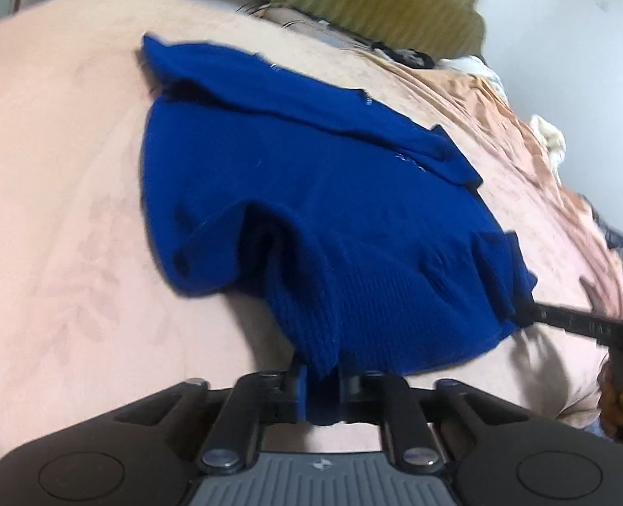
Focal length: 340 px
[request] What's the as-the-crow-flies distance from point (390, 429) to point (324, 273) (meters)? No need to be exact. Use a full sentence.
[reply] Point (390, 429) and point (324, 273) sit about 0.08 m from each other.
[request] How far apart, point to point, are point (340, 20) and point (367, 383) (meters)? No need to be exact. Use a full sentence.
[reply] distance from point (340, 20) to point (367, 383) is roughly 1.82 m
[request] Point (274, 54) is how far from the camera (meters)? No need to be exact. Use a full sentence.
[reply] Point (274, 54) is at a depth of 0.50 m.
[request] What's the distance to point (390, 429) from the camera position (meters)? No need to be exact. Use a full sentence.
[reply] The distance between the camera and point (390, 429) comes out to 0.07 m.
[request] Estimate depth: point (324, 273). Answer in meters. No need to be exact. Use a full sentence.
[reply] The range from the camera to point (324, 273) is 0.14 m.
